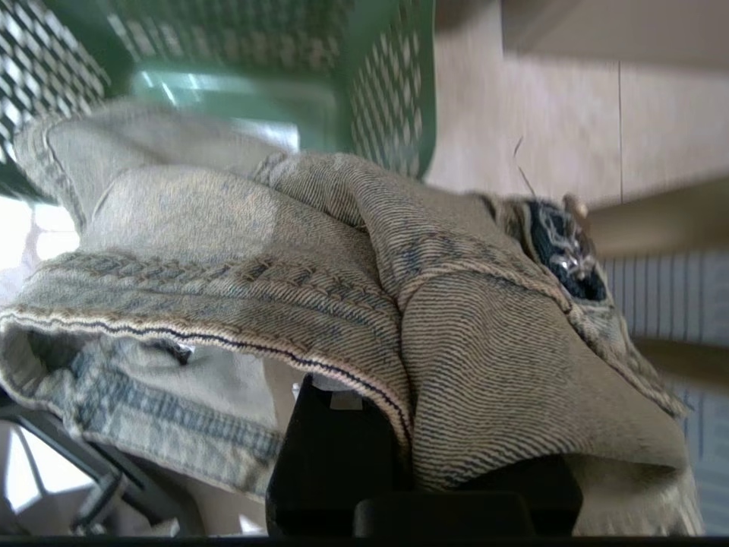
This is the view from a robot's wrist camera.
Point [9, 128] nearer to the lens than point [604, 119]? yes
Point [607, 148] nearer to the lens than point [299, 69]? no
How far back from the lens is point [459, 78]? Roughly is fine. 74cm
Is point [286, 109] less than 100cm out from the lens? yes
